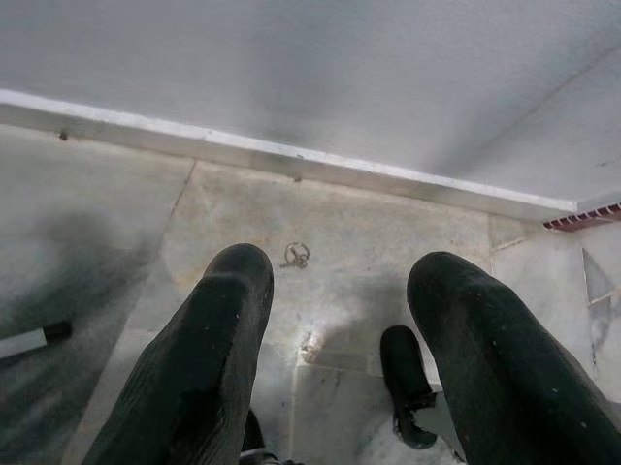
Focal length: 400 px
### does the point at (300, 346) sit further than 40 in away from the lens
No.

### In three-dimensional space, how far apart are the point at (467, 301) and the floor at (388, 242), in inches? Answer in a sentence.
Measured point to point, the point at (467, 301) and the floor at (388, 242) are 25.1 in apart.

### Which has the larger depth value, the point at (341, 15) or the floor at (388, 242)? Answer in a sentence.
Of the point at (341, 15) and the floor at (388, 242), the more distant from the viewpoint is the floor at (388, 242).

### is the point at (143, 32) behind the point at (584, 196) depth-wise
No.

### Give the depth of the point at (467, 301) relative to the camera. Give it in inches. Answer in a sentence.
The distance from the camera to the point at (467, 301) is 3.0 in.

